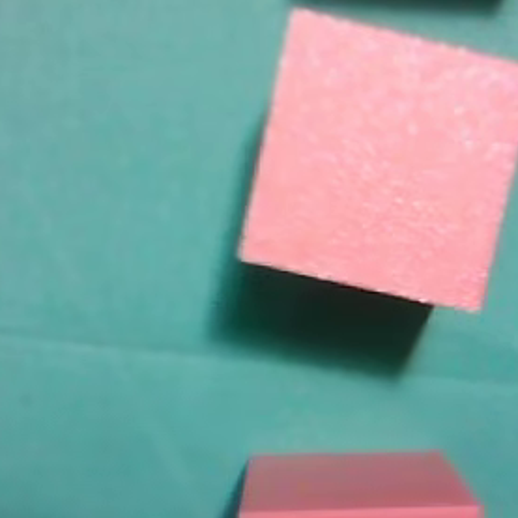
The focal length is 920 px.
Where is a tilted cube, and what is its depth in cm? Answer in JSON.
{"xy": [389, 159], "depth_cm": 11.1}
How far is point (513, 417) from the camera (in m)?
0.14
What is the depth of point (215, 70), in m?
0.14
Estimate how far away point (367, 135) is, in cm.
11.1
